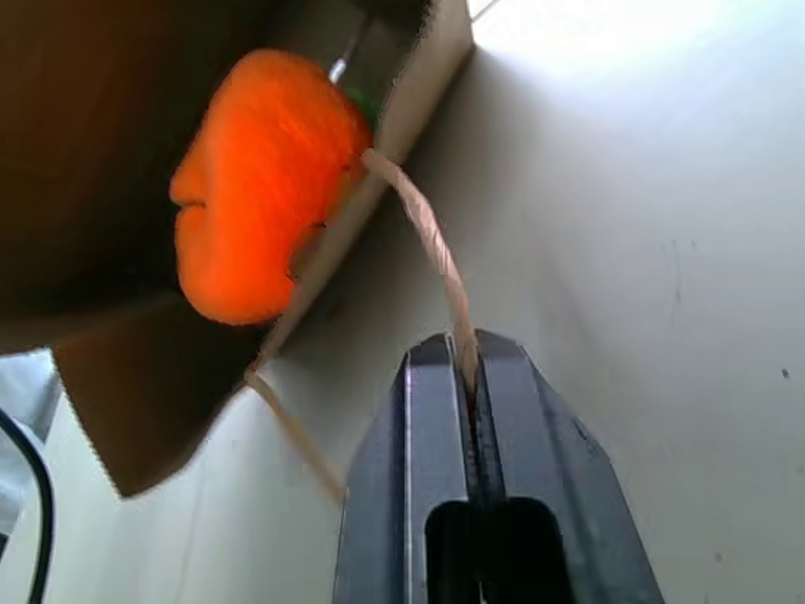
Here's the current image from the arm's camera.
(1) How long is the orange toy located at (266, 180) please? I need it in centimeters.
Solution: 8.8 centimeters
(2) How wide is the orange toy located at (266, 180) where the fingers would close on it? I need it in centimeters.
Solution: 5.3 centimeters
